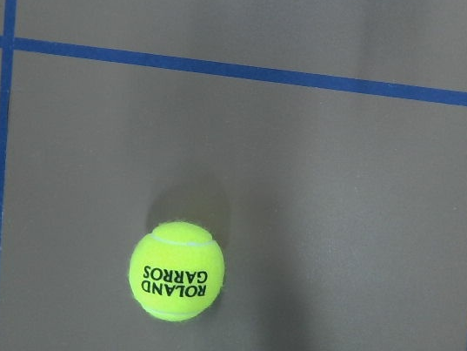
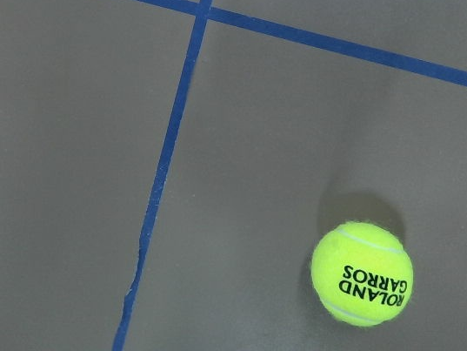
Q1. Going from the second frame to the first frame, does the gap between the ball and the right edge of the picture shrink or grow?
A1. grow

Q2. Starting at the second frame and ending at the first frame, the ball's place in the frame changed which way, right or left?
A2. left

